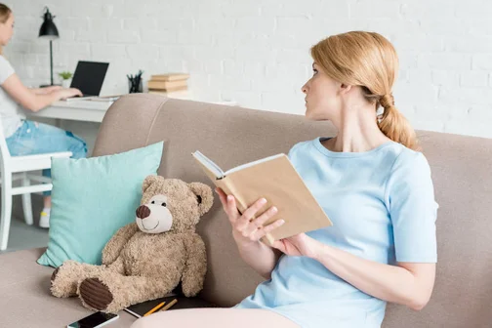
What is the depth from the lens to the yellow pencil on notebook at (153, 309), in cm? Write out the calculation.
Opposite edges: (143, 316), (165, 301)
Actual span across the view ≈ 6.6 cm
Span in pixels = √((165 − 143)² + (316 − 301)²) = 27 px
Focal length ≈ 720 px
Depth = focal length × actual span ÷ span in pixels = 720 × 6.6 ÷ 27 = 176.0 cm
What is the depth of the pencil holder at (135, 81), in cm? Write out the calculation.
Opposite edges: (140, 70), (139, 92)
Actual span across the view ≈ 12.6 cm
Span in pixels = √((140 − 139)² + (92 − 70)²) = 22 px
Depth = focal length × actual span ÷ span in pixels = 720 × 12.6 ÷ 22 = 412.4 cm
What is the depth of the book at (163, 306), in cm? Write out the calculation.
Opposite edges: (125, 311), (203, 299)
Actual span across the view ≈ 20.8 cm
Span in pixels = √((203 − 125)² + (311 − 299)²) = 79 px
Depth = focal length × actual span ÷ span in pixels = 720 × 20.8 ÷ 79 = 189.6 cm
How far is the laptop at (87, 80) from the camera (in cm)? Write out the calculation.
Opposite edges: (95, 61), (83, 96)
Actual span across the view ≈ 21.0 cm
Span in pixels = √((95 − 83)² + (96 − 61)²) = 37 px
Depth = focal length × actual span ÷ span in pixels = 720 × 21.0 ÷ 37 = 408.6 cm
